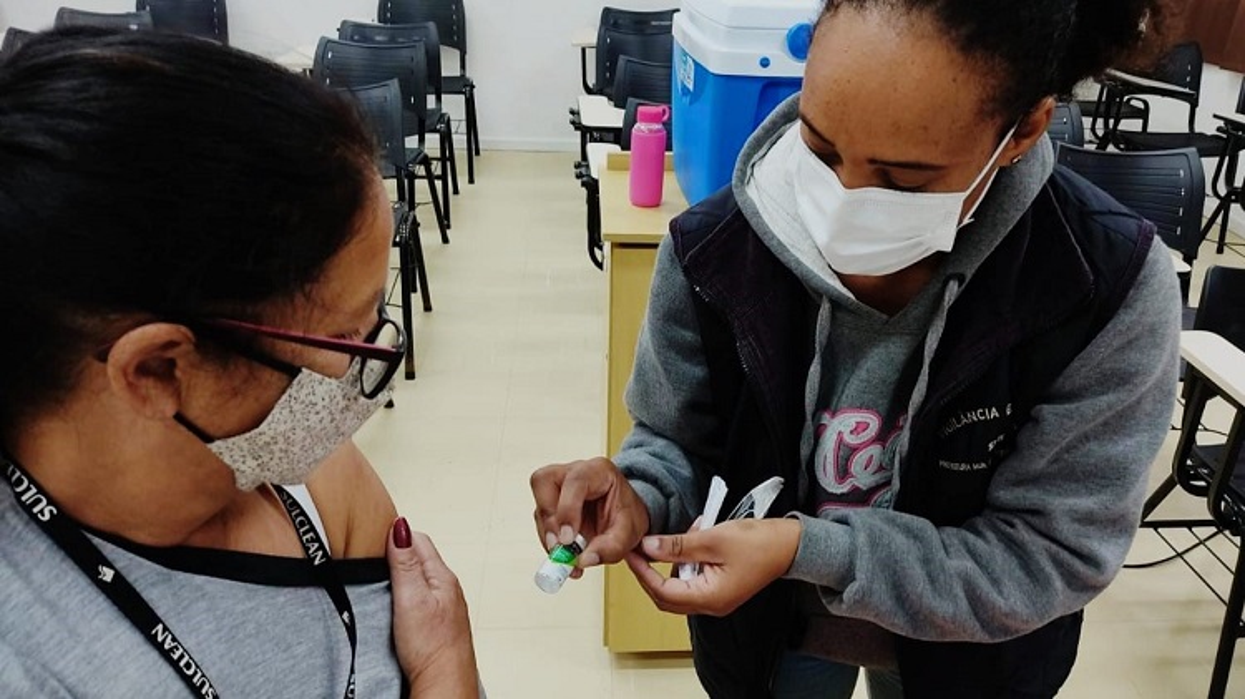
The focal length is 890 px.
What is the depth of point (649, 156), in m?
1.742
